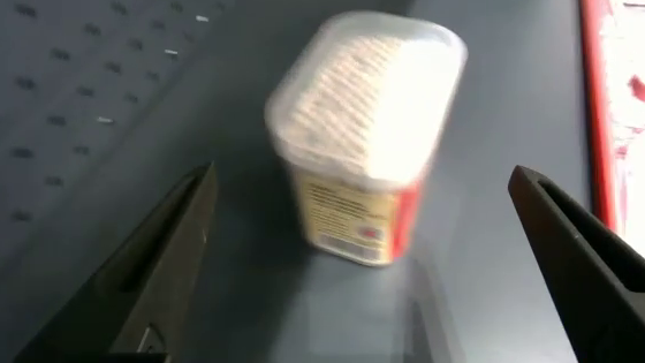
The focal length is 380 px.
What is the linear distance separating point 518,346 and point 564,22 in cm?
25.8

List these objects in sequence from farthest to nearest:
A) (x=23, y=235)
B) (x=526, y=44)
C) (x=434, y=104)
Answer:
(x=526, y=44), (x=23, y=235), (x=434, y=104)

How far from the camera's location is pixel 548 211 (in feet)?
0.327

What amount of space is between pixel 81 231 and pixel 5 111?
7.3 centimetres

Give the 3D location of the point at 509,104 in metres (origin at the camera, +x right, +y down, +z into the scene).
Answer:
(0.122, -0.050, 0.242)

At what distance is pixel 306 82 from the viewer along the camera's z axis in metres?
0.145

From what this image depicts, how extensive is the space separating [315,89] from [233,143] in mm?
121

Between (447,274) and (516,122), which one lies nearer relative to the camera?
(447,274)

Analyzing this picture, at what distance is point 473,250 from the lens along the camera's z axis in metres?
0.185

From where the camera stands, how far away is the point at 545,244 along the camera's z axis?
0.101 m

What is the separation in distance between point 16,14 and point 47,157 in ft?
0.245

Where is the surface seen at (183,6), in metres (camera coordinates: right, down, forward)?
(-0.107, -0.135, 0.297)

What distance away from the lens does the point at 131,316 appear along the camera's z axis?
7.2 cm

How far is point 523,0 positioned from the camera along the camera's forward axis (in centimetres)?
31.5

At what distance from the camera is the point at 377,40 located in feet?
0.508

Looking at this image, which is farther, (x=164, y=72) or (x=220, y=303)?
(x=164, y=72)

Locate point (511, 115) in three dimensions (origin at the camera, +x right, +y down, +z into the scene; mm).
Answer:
(121, -42, 236)

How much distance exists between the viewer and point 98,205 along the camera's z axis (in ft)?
0.768

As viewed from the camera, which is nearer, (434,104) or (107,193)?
(434,104)

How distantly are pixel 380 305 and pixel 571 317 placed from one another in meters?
0.097

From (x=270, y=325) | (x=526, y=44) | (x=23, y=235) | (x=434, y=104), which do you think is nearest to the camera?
(x=434, y=104)

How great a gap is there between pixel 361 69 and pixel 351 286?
10.1cm

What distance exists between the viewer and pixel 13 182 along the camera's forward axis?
208 mm
